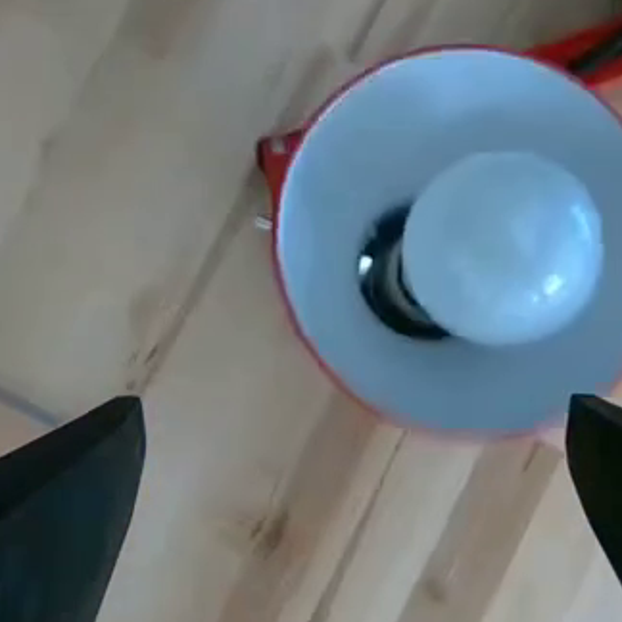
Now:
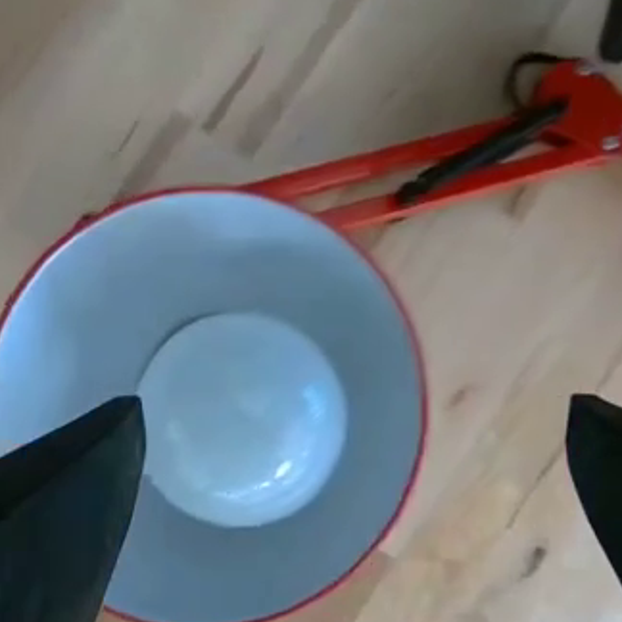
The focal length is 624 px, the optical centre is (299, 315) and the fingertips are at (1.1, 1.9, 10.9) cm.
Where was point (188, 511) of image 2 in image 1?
[457, 332]
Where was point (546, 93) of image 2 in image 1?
out of view
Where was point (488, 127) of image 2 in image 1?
[609, 25]
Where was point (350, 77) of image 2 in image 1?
out of view
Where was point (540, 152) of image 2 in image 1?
out of view
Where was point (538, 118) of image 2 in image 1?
out of view
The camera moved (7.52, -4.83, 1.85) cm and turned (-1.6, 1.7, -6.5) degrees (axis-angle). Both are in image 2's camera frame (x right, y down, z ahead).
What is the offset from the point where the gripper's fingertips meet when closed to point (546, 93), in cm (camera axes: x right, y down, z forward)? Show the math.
In image 1: out of view, so can't triangulate
Depth by eye ≈ 29.5 cm
Right of the camera = (x - centre x) · depth / focal length = (546 - 299) · 29.5 / 624 = 11.7 cm
Down from the camera = (y - centre y) · depth / focal length = (93 - 315) · 29.5 / 624 = -10.5 cm
From the fingertips = (right, down, depth) - fingertips = (11.7, -10.5, 29.5) - (1.1, 1.9, 10.9) = (10.6, -12.4, 18.6) cm
Between the fingers? no
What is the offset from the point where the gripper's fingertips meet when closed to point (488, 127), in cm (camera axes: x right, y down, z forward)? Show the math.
In image 1: (609, 25)
Lens distortion: small
Corrected for the turn = (609, 25) rotated by (1.6, -1.7, 6.5) degrees = (622, 44)
Disparity in x = 622 - 488 = 134 px
Pixels from centre = 622 - 299 = 323 px
Depth = (focal length · move right - pixels from centre · move ahead) / disparity = (624 · 7.52 - 323 · 1.85) / 134 = (4692.48 - 597.55) / 134 = 4094.93 / 134 = 30.6 cm
Right of the camera = (x - centre x) · depth / focal length = (488 - 299) · 30.6 / 624 = 9.3 cm
Down from the camera = (y - centre y) · depth / focal length = (127 - 315) · 30.6 / 624 = -9.2 cm
From the fingertips = (right, down, depth) - fingertips = (9.3, -9.2, 30.6) - (1.1, 1.9, 10.9) = (8.2, -11.1, 19.7) cm
Between the fingers? no
